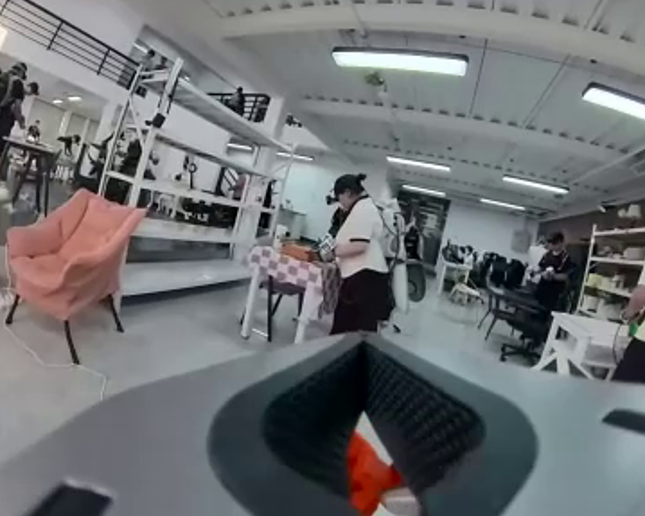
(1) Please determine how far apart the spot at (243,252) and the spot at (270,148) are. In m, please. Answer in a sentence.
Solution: I get 1.44 meters.
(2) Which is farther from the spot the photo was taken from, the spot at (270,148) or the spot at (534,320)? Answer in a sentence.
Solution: That's the spot at (270,148).
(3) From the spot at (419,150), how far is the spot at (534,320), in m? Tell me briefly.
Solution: Roughly 3.21 meters.
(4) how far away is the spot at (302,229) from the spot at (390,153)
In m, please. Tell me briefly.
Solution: Around 2.15 meters, point to point.
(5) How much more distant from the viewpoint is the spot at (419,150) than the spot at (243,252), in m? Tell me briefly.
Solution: Close to 0.56 meters.
